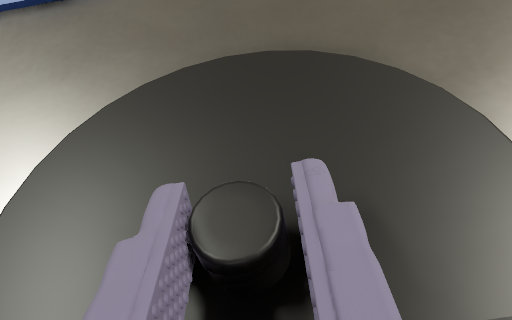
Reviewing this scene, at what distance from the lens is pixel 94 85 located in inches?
9.15

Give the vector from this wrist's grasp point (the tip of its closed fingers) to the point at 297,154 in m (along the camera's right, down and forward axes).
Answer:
(0.019, -0.014, 0.020)

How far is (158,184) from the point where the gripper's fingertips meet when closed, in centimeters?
3.9

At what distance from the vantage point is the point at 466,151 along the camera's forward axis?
16.2 cm

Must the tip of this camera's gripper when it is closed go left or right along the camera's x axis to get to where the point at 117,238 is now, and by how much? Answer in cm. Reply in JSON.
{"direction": "left", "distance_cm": 4.3}

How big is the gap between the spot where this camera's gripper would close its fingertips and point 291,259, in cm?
2.4

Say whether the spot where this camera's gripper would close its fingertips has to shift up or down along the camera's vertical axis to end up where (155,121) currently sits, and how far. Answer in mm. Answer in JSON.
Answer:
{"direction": "up", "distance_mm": 28}

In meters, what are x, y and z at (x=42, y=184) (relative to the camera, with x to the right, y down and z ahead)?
(-0.082, 0.009, 0.183)

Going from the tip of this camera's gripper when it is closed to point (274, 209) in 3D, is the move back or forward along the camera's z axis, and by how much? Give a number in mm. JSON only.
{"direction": "back", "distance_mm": 18}

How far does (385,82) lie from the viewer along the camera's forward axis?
0.19 metres

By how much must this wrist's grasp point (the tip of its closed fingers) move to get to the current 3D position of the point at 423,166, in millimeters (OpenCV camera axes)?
(60, -10, 9)

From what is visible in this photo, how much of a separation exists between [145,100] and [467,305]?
0.468 feet

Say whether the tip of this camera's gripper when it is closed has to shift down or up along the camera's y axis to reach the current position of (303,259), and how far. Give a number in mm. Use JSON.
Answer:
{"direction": "down", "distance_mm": 18}

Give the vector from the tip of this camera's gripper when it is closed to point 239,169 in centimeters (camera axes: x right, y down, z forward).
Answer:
(-0.2, -0.9, 2.0)

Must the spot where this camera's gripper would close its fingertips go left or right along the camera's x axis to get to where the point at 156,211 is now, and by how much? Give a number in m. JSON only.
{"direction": "left", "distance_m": 0.024}

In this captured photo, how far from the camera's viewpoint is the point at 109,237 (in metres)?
0.16

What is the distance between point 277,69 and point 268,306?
10.1 cm

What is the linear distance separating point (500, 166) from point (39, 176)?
6.58 inches

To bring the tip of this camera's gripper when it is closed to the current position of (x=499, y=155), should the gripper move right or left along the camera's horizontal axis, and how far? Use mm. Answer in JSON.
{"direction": "right", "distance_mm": 85}

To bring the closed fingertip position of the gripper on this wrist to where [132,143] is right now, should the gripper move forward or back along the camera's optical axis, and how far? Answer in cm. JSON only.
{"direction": "forward", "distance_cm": 3.7}
